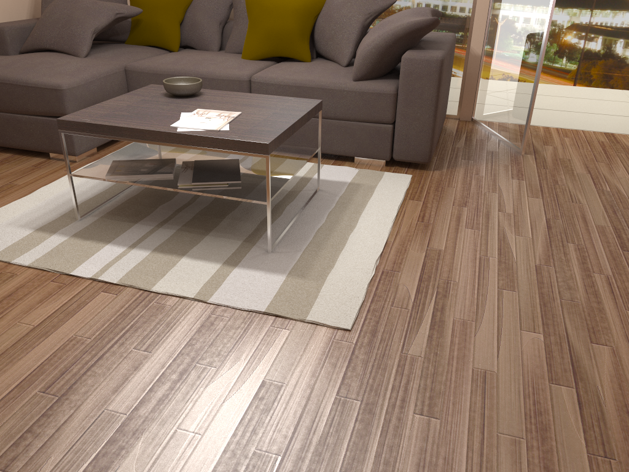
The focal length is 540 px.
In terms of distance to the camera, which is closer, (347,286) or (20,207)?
(347,286)

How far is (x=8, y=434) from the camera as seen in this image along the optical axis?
5.38ft

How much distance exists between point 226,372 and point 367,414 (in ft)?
1.66

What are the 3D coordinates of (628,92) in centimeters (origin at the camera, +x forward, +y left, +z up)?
(604, -349, 159)

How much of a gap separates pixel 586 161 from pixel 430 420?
2977mm

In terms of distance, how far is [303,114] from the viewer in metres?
2.83

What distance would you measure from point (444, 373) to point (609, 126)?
3852 millimetres

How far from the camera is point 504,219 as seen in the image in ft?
10.0

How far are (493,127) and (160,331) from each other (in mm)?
3406

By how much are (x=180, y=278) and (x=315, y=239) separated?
71 cm

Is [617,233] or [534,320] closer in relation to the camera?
[534,320]

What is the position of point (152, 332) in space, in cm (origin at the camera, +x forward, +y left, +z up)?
(209, 62, -37)

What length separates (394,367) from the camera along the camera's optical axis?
194cm

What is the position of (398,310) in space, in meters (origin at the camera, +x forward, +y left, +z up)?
(2.25, -0.35, -0.31)

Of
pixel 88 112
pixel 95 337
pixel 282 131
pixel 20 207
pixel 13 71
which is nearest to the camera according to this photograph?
pixel 95 337

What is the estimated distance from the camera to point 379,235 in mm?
2837

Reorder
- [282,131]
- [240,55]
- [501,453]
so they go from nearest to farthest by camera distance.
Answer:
[501,453]
[282,131]
[240,55]

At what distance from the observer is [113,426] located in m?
1.68

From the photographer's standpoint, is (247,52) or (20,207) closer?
(20,207)

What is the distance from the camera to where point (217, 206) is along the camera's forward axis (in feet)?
10.2

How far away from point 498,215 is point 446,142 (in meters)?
1.35

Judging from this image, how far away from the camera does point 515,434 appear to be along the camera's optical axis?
168cm

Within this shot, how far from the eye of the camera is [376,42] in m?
3.49
